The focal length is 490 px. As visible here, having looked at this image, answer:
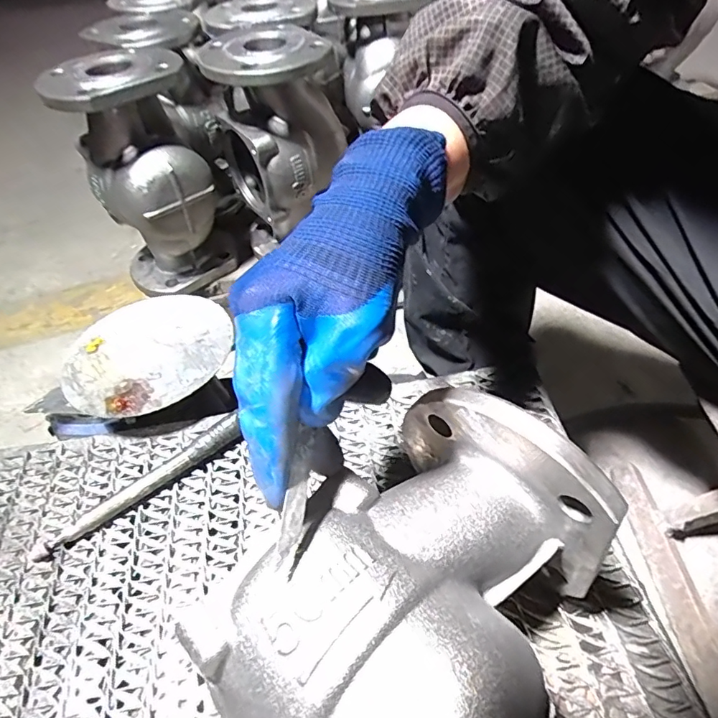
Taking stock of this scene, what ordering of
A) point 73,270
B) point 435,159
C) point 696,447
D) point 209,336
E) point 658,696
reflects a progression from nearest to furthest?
point 435,159 → point 658,696 → point 209,336 → point 696,447 → point 73,270

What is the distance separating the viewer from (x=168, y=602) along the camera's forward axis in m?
0.37

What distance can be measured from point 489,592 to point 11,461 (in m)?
0.44

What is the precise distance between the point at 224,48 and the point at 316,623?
0.62m

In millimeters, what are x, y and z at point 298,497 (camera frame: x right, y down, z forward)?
(-29, 67, 236)

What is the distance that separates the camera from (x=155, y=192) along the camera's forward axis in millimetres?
588

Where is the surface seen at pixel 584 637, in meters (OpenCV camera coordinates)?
(0.152, 0.188, 0.333)

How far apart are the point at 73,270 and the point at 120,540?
78.9 cm

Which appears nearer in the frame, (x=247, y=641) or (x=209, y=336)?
(x=247, y=641)

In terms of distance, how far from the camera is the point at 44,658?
1.148 ft

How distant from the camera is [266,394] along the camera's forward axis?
0.710 feet

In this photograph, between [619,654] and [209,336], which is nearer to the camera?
[619,654]

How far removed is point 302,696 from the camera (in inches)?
8.07

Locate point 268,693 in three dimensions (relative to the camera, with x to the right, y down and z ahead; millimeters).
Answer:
(-39, 144, 212)

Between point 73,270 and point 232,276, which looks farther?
point 73,270

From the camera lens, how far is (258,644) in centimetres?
21.9

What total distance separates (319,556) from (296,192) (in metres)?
0.54

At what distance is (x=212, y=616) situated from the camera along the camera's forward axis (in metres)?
0.36

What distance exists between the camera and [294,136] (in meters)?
0.63

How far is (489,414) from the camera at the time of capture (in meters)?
0.27

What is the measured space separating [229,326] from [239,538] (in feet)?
0.70

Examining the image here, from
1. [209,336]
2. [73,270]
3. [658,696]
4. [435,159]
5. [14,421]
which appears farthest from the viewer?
[73,270]

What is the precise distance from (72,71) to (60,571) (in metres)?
0.50
